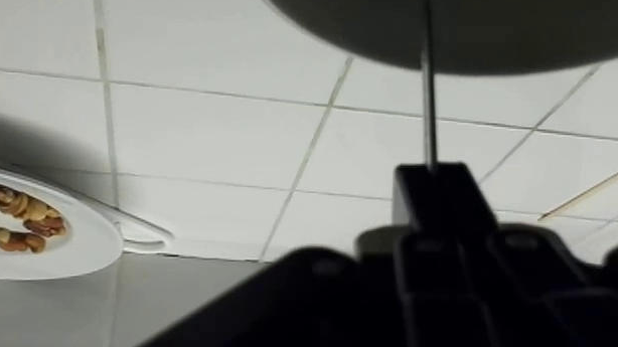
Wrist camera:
(1) Determine whether the plate located at x=92, y=242 is positioned farther from the camera than the surface at x=157, y=82.
A: No B: Yes
Solution: B: Yes
(2) Determine whether the surface at x=134, y=58 is positioned farther from the camera than the surface at x=265, y=130.
A: Yes B: No
Solution: B: No
(3) Determine whether the surface at x=319, y=136 is positioned farther from the camera than the surface at x=542, y=217.
A: Yes B: No
Solution: B: No
(4) Determine whether the surface at x=90, y=298 is positioned farther from the camera than the surface at x=272, y=298.
A: Yes B: No
Solution: A: Yes
(5) Estimate, in the real 3D scene, the distance from the plate located at x=92, y=242 to the surface at x=134, y=58.
A: 29.1 inches B: 15.0 inches C: 7.7 inches D: 4.0 inches
Solution: C: 7.7 inches
(6) How long would a straight line from the surface at x=542, y=217 to the surface at x=90, y=298 be?
A: 13.6 inches B: 20.2 inches
Solution: A: 13.6 inches
